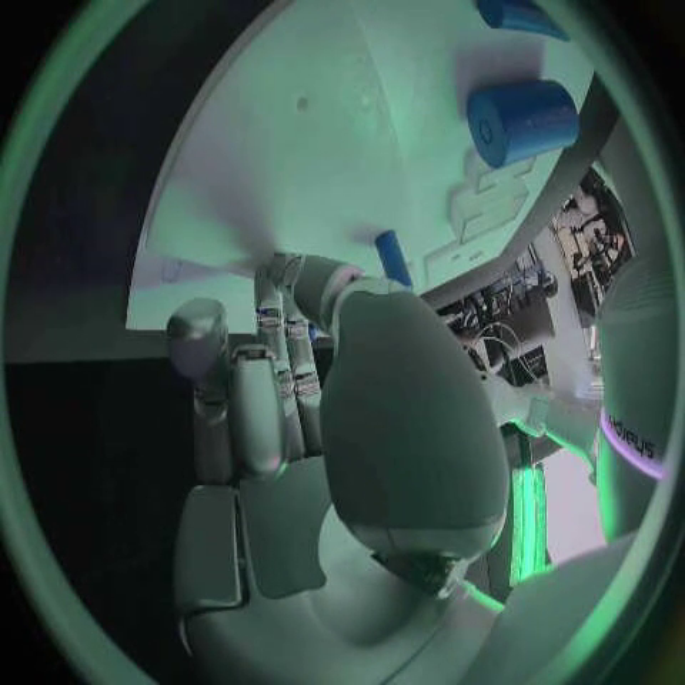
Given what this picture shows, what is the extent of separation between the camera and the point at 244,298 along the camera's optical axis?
160 millimetres

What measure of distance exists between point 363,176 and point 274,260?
6.5 centimetres

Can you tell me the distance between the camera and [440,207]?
0.128 meters

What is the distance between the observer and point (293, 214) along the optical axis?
0.089 m

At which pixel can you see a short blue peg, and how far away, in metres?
[391,259], 0.121 metres

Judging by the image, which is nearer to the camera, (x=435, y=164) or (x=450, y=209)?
(x=435, y=164)

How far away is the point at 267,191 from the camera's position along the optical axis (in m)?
0.072

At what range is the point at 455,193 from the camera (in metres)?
0.115

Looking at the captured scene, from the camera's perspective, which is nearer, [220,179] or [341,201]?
[220,179]

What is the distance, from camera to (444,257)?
0.208m

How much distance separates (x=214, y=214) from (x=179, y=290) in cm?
7.5

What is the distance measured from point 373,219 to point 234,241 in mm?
83

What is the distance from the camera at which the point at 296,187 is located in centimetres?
7.5

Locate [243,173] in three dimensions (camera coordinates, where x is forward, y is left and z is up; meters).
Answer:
(0.060, 0.038, 0.054)

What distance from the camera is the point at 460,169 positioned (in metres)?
0.094

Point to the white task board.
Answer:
(313, 144)

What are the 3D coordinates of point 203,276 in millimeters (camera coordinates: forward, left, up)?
(111, 93, 37)

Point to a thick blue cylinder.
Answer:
(523, 122)

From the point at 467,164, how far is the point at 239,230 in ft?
0.484

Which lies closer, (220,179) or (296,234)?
(220,179)
